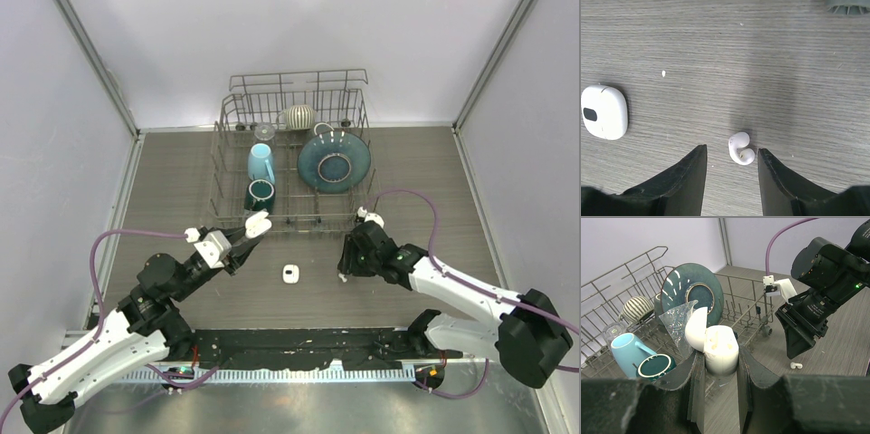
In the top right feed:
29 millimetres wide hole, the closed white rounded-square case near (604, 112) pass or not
no
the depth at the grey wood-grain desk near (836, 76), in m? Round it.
Maybe 0.16 metres.
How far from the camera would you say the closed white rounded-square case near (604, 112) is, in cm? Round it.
That's 20 centimetres.
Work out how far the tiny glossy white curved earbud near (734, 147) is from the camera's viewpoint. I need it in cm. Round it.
Estimated at 18 centimetres.
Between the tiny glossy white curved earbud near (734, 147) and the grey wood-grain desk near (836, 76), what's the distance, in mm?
Roughly 92 millimetres in a straight line.
